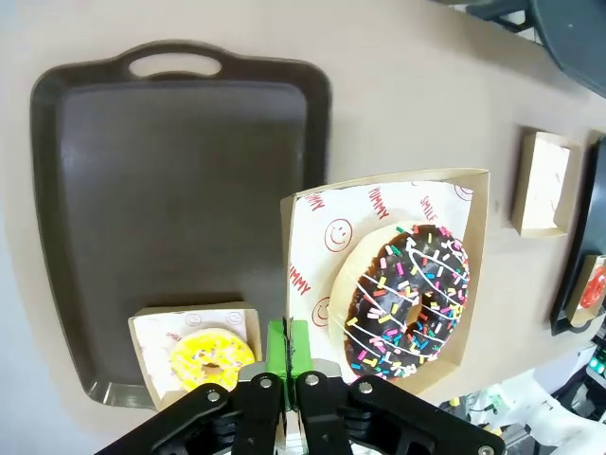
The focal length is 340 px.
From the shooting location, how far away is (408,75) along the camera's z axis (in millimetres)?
330

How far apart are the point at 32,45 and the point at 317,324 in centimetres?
36.6

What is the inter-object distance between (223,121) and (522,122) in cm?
38.5

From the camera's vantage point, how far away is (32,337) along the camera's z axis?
12.65 inches

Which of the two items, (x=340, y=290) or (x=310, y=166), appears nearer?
(x=340, y=290)

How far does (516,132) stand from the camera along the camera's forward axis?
38.3cm

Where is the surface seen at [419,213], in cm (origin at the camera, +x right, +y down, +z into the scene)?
(6.2, -1.0, 16.6)

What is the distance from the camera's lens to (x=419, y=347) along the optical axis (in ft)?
0.577

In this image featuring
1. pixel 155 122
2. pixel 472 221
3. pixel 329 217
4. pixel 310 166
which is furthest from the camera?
pixel 310 166

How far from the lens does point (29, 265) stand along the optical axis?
0.297 meters

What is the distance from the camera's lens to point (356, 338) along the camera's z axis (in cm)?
15.4

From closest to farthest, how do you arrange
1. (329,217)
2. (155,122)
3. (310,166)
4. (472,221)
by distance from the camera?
(329,217)
(472,221)
(155,122)
(310,166)

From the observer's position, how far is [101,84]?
0.869 ft

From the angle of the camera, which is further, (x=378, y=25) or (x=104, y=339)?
(x=104, y=339)

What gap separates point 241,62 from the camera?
27.6 centimetres

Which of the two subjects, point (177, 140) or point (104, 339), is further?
point (104, 339)

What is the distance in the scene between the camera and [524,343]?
53.7cm

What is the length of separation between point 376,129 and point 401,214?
8.27 inches

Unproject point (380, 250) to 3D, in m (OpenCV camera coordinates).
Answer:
(0.036, 0.007, 0.147)

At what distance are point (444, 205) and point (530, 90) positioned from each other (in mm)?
363

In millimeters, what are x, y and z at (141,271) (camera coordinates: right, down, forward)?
(-161, 38, 331)

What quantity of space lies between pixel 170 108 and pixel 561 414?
1.022 meters

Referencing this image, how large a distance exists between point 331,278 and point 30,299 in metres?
0.363
